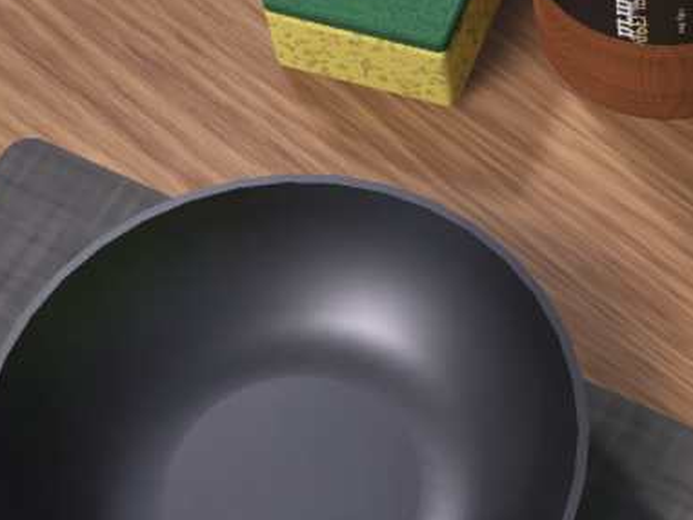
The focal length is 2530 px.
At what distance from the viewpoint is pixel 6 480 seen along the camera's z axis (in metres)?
0.72

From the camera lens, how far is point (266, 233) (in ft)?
2.50

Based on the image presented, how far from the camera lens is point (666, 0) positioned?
740mm

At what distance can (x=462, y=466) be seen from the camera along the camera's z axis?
734 mm

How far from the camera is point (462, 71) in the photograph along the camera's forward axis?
80.2cm

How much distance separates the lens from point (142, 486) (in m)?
0.75

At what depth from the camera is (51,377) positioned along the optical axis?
2.445 feet

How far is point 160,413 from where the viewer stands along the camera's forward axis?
0.76 metres

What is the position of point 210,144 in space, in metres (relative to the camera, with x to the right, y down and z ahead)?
(-0.044, -0.037, 0.811)

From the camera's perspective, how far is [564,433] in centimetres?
70.6
